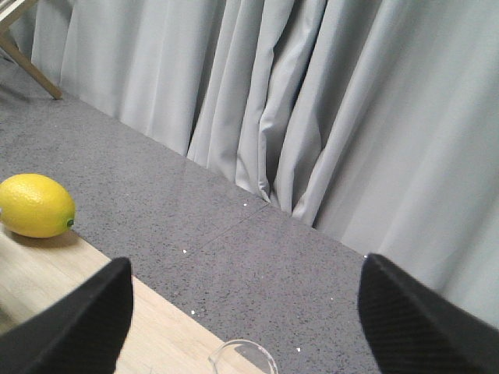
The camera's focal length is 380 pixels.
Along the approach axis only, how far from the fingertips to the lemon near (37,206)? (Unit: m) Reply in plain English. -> The forward offset of the lemon near (37,206) from the gripper's fingertips along the approach axis is 0.260 metres.
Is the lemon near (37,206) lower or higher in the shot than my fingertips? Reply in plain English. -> In the shot, the lemon near (37,206) appears higher than the fingertips.
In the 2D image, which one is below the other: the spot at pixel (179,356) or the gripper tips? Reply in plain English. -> The spot at pixel (179,356) appears below the gripper tips in the 2D image.
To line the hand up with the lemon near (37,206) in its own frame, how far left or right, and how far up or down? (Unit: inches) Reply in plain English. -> Aligning the claw with the lemon near (37,206) in the gripper's frame takes 8.5 inches left and 3.7 inches down.
